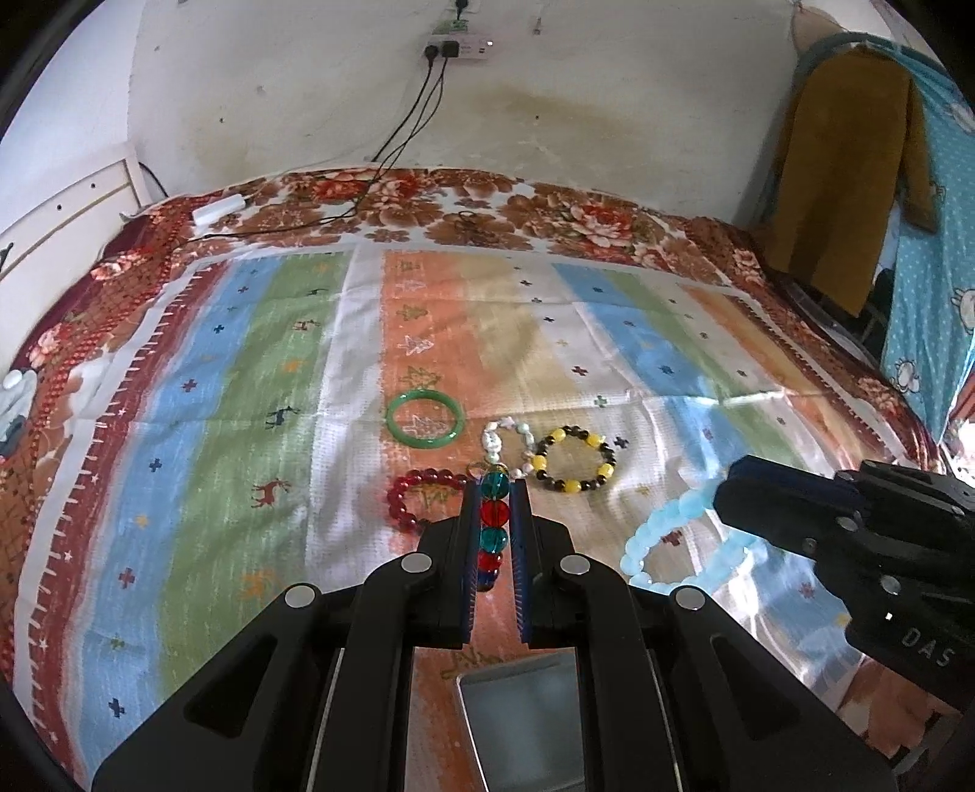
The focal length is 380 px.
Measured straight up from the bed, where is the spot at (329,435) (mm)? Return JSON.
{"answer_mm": 0}

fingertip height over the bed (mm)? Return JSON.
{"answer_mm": 149}

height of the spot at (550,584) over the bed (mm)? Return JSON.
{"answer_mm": 187}

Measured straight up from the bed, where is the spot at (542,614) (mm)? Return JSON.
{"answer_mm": 189}

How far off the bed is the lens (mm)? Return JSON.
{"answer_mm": 263}

